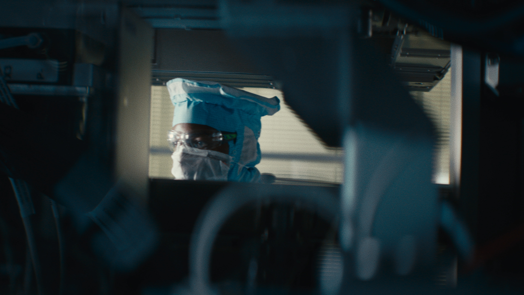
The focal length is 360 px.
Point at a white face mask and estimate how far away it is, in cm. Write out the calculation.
Pixel: (199, 164)
Opposite edges: (173, 161), (229, 167)
Apparent size = sqrt((229 - 173)^2 + (167 - 161)^2) = 56 px
True size ≈ 14.0 cm
Distance = focal length * true size / apparent size = 360 * 14.0 / 56 = 90.0 cm
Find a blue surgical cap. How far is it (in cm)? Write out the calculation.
Pixel: (225, 118)
Opposite edges: (177, 77), (260, 150)
Apparent size = sqrt((260 - 177)^2 + (150 - 77)^2) = 111 px
True size ≈ 27.5 cm
Distance = focal length * true size / apparent size = 360 * 27.5 / 111 = 89.2 cm
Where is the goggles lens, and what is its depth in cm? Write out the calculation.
Pixel: (199, 138)
Opposite edges: (167, 139), (235, 138)
Apparent size = sqrt((235 - 167)^2 + (139 - 138)^2) = 68 px
True size ≈ 17.1 cm
Distance = focal length * true size / apparent size = 360 * 17.1 / 68 = 90.5 cm
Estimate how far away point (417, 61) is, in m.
0.67
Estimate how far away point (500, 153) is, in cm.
57.8
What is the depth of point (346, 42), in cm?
58.9
